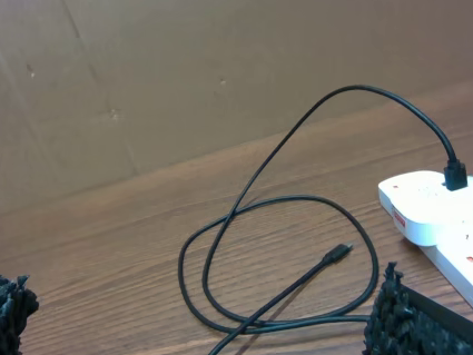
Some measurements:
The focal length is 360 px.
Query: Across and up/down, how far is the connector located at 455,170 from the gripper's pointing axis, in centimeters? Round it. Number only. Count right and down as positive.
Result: (19, 5)
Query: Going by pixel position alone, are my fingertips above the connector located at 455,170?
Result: no
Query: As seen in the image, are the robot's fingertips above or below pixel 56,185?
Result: below
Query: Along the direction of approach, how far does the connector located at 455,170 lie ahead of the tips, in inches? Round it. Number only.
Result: 7
